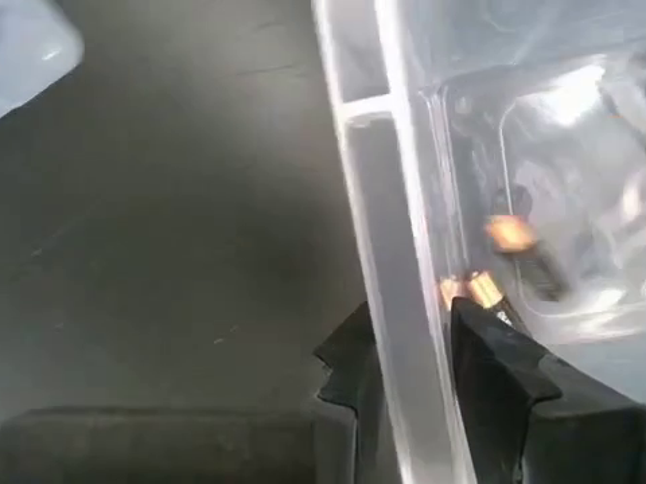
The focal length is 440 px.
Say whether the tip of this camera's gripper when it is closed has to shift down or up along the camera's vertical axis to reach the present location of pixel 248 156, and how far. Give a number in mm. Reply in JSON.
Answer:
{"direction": "up", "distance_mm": 56}

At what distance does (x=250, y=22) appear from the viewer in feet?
0.624

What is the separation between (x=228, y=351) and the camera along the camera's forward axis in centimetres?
20.0

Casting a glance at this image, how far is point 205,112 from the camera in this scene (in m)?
0.192

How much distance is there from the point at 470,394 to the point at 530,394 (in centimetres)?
2.6

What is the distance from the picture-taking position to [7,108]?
18.7 centimetres

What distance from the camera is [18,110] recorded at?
0.188 meters

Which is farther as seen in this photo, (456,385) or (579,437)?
(456,385)

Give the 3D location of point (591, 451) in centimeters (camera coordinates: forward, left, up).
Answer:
(4.4, -2.9, -2.3)

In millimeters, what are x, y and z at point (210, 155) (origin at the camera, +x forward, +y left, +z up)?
(193, 47, 37)

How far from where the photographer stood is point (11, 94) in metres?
0.186

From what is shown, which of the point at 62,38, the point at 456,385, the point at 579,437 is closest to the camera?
the point at 579,437

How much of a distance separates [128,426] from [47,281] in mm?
186

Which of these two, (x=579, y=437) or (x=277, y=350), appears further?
(x=277, y=350)

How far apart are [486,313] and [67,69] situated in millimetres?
186

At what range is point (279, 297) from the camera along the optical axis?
0.648 ft

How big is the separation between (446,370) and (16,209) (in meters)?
0.185

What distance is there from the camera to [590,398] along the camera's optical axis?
2.22 inches

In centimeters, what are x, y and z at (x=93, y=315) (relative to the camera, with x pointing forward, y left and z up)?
(19.8, 9.7, -3.1)

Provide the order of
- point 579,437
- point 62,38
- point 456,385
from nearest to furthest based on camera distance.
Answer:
point 579,437, point 456,385, point 62,38

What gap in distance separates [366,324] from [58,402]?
177 mm

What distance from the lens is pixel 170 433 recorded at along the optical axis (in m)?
0.037

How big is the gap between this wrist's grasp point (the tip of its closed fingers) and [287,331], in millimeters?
101

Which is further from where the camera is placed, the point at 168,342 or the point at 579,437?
the point at 168,342

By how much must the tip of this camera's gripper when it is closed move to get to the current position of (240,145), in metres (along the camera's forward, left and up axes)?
(0.086, 0.057, 0.060)

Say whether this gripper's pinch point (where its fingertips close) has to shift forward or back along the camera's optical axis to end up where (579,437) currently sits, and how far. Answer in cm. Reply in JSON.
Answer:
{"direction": "back", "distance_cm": 6.1}
